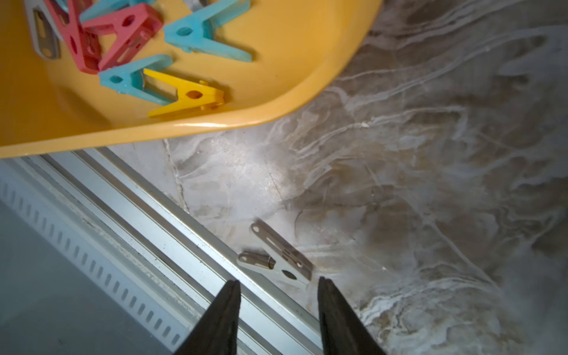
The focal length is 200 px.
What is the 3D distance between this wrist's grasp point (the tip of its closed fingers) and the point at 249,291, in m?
0.087

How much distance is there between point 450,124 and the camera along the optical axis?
0.111 m

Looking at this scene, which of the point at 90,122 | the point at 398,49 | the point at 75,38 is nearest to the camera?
the point at 398,49

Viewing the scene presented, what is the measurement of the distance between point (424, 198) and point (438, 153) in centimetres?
2.6

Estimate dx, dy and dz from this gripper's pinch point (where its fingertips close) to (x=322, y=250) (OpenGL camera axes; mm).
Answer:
(30, 1, -49)

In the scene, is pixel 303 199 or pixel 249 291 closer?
pixel 303 199

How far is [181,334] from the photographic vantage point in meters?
0.194

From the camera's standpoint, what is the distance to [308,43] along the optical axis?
4.63 inches

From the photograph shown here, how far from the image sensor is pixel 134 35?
0.130 m

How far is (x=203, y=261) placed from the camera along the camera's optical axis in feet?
0.570

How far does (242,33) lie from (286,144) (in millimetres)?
70

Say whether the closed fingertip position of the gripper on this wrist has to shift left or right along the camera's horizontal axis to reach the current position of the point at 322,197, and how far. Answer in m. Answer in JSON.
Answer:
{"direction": "right", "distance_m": 0.029}

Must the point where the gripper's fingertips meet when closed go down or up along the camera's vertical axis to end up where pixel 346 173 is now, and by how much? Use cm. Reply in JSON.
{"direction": "up", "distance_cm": 5.2}

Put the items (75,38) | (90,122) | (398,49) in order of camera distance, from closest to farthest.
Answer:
(398,49), (75,38), (90,122)

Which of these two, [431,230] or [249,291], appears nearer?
[431,230]

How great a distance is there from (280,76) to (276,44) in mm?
17

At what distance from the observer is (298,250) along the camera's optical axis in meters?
0.149

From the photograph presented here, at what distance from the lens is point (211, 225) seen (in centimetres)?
16.2

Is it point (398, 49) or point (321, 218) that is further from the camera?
point (321, 218)

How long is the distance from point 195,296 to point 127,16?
207 mm

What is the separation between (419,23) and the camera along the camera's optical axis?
0.345ft

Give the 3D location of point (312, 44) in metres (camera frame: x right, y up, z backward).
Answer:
(0.019, 0.072, -0.117)

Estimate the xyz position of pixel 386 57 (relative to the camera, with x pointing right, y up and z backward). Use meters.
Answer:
(0.060, 0.062, -0.112)

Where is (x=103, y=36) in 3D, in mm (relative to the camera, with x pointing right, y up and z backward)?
(-128, 95, -145)

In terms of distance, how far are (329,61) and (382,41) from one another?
0.076m

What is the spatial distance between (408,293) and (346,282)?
0.134ft

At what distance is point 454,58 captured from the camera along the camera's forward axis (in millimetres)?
105
